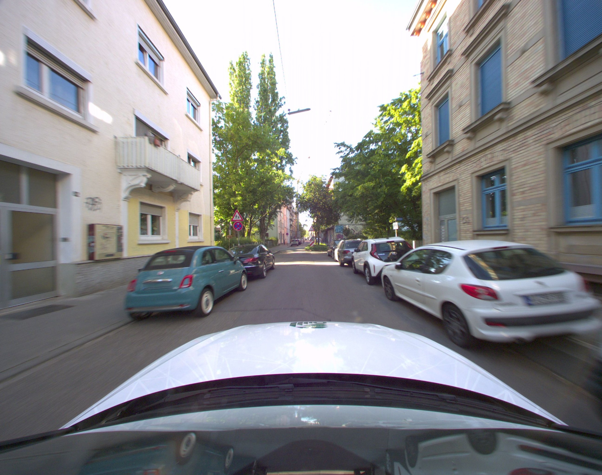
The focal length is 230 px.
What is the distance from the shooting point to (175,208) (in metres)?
10.7

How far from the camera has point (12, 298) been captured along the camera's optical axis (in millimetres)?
4993

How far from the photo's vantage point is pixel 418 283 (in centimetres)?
413

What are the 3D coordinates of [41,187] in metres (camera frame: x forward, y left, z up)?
(5.90, 6.90, 1.25)

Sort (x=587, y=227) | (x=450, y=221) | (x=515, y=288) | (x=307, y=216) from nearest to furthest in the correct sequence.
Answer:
(x=515, y=288)
(x=587, y=227)
(x=450, y=221)
(x=307, y=216)

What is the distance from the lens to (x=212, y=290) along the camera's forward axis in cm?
502

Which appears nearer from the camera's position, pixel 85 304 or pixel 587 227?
pixel 587 227

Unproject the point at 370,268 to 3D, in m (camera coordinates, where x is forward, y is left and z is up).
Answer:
(7.24, -2.10, -1.03)

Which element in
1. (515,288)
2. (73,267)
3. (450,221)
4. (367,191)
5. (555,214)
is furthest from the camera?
(367,191)

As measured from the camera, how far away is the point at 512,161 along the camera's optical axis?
6.18 m

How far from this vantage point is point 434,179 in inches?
392

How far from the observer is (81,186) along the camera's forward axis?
624 cm

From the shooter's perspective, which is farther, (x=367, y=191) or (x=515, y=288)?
(x=367, y=191)

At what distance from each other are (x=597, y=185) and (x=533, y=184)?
1.09 metres

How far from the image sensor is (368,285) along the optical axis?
7266mm

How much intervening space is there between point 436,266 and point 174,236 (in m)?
10.9

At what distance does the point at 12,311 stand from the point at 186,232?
7.13m

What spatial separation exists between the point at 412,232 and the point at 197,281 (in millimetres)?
16046

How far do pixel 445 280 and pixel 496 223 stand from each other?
208 inches

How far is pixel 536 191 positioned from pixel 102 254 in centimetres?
1180

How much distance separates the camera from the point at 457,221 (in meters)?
8.48

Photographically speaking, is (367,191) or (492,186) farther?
(367,191)

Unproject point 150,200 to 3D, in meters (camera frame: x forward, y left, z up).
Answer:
(9.09, 6.25, 1.44)
